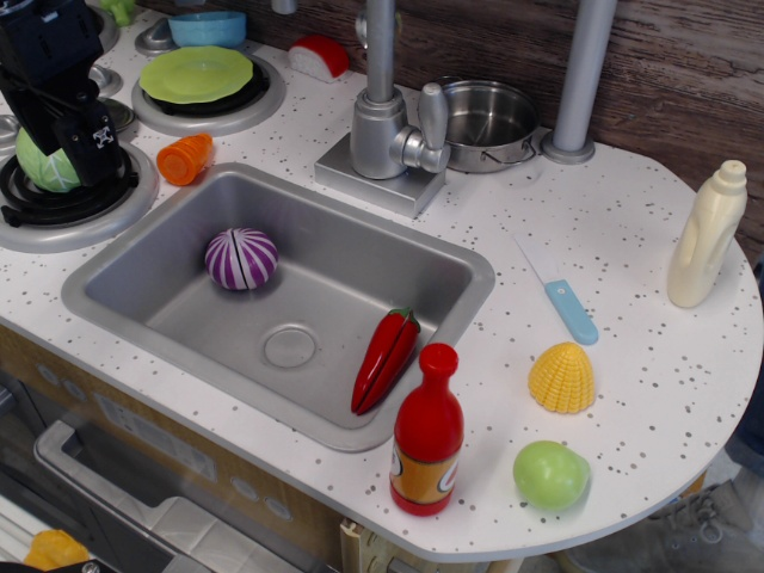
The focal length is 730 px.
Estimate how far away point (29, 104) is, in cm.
44.1
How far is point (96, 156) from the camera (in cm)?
43.2
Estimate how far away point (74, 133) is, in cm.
40.3
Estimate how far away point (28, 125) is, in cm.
44.8
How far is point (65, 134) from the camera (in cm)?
40.1
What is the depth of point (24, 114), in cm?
44.2
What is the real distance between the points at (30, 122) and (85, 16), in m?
0.09
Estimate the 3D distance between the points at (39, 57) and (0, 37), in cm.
2.1
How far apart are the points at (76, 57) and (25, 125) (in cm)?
7.0
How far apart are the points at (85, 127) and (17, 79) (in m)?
0.05
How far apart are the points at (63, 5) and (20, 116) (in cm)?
8.7
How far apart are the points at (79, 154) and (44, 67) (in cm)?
4.9
